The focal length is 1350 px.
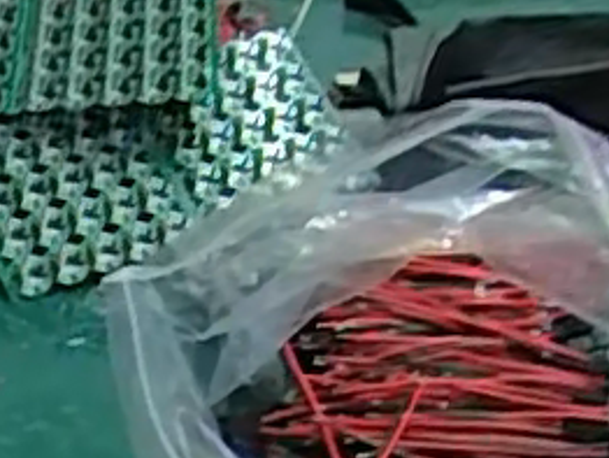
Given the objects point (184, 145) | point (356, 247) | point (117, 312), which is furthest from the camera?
point (184, 145)

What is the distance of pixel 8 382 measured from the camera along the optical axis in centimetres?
61.0

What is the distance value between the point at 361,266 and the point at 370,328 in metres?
0.049

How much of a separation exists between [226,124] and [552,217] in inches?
9.93

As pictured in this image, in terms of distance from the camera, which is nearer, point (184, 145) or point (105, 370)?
point (105, 370)

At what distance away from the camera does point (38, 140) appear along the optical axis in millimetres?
643

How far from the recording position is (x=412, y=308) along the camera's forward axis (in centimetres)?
50.3

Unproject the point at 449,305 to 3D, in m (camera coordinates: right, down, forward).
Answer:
(0.053, 0.028, 0.505)

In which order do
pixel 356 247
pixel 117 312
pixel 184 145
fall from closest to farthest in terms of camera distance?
pixel 356 247 < pixel 117 312 < pixel 184 145

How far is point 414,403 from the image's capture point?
476mm

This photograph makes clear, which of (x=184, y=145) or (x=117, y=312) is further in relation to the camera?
(x=184, y=145)

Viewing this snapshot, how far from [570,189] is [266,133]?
0.844 ft

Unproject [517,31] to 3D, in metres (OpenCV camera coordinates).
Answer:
(0.102, -0.095, 0.677)

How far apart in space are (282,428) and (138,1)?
10.96 inches

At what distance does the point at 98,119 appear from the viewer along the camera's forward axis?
65.3 centimetres

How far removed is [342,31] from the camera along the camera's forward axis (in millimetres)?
943

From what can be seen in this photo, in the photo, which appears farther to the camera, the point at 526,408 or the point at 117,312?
the point at 117,312

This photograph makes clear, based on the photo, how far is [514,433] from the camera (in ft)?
1.548

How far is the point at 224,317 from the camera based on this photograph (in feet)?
1.530

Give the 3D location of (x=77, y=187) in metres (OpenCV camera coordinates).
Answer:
(-0.108, -0.020, 0.641)

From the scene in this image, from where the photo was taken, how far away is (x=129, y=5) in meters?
0.685

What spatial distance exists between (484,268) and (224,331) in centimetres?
11.4

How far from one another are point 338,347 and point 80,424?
0.162 metres
